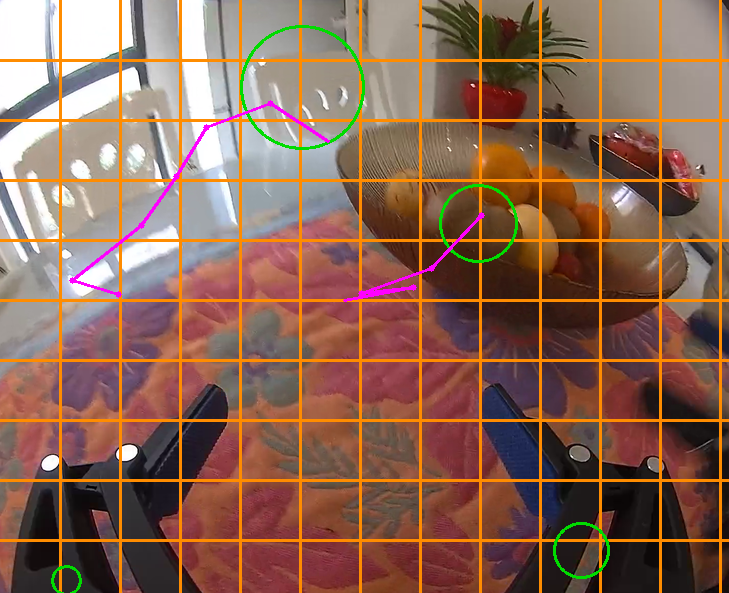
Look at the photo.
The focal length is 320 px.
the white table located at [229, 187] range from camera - 35.7 centimetres
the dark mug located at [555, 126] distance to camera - 43.7 centimetres
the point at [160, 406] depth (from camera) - 13.6 centimetres
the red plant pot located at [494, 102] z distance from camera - 55.6 centimetres
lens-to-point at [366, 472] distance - 12.0 centimetres
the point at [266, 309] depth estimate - 18.6 centimetres
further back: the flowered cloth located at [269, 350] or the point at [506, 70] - the point at [506, 70]
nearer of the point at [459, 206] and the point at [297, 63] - the point at [459, 206]
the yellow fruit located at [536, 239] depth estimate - 17.4 centimetres
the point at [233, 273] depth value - 20.8 centimetres
